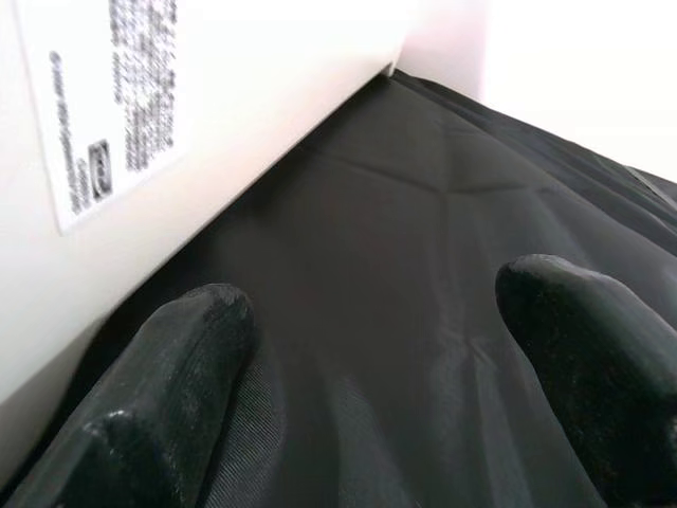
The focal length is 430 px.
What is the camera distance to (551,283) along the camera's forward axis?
0.08 meters

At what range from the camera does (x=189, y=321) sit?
74mm

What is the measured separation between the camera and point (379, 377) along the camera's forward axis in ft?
0.41

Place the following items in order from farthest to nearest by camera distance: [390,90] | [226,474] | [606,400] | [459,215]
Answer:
[390,90] > [459,215] > [226,474] > [606,400]

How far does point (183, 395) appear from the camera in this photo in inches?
2.56

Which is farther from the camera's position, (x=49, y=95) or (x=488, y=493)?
(x=488, y=493)

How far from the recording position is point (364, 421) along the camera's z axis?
111 millimetres

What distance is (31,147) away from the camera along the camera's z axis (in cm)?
7.0

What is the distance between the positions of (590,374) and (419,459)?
0.06 meters

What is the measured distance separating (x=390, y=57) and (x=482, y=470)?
32.0 cm

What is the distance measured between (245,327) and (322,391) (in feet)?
0.10

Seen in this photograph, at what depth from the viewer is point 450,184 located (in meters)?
0.23

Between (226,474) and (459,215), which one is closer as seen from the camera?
(226,474)

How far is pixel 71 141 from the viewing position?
0.247 ft

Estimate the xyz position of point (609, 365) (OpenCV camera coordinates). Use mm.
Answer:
(40, 17, 64)

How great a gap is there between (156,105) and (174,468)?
0.07 metres

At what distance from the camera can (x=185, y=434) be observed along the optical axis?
0.07 m

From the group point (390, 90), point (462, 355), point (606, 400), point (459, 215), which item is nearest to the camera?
point (606, 400)

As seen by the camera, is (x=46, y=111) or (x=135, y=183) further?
(x=135, y=183)

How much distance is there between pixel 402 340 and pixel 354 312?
18 mm

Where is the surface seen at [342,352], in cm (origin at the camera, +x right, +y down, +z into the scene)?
(0.1, 3.1, 12.6)

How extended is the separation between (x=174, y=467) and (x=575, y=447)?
0.07m

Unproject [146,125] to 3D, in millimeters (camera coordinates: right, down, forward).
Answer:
(-41, -26, 90)
